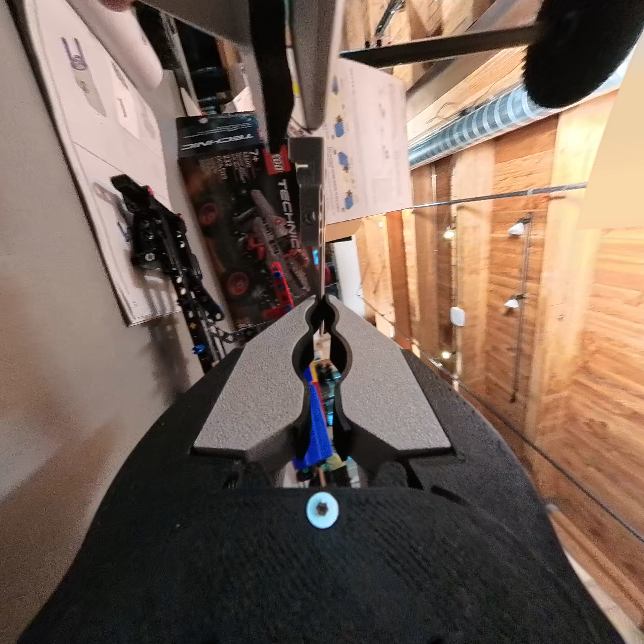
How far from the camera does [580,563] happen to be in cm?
289.5

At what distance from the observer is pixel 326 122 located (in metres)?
0.507

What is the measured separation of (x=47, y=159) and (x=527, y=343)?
4098 mm

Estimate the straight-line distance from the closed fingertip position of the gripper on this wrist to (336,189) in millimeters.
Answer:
471

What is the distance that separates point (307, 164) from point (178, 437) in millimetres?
106

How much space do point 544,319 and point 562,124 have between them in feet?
5.140

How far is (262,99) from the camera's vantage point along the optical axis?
4.43 inches

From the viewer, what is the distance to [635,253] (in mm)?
2059

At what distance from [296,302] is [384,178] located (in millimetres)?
422

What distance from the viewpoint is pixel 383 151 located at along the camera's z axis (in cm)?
62.0

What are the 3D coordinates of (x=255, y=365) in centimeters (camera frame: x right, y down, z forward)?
(-2.1, 1.4, 8.7)

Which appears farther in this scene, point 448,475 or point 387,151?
point 387,151

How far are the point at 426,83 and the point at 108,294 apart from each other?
4019mm

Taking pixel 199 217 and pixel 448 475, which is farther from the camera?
pixel 199 217

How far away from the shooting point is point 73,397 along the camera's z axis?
108 mm

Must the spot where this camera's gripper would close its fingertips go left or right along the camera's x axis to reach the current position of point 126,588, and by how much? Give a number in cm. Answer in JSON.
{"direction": "left", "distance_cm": 2.9}

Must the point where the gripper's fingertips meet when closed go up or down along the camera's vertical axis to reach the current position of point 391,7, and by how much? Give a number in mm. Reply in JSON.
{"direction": "up", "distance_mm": 4075}

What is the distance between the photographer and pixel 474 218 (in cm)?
333.6

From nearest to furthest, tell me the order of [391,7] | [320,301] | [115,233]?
[320,301], [115,233], [391,7]

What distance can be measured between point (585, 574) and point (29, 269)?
4.144m

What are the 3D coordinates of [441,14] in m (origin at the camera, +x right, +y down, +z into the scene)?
(1.488, -3.826, 3.362)

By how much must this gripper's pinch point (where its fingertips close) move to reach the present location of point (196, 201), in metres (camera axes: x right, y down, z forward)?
(-0.159, -0.138, 0.190)

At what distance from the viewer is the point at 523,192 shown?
2.263 meters

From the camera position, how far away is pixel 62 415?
101mm

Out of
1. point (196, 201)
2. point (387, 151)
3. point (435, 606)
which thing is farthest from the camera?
point (387, 151)

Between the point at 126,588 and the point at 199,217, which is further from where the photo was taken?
the point at 199,217

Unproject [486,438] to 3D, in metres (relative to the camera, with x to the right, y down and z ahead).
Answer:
(0.040, 0.029, 0.066)
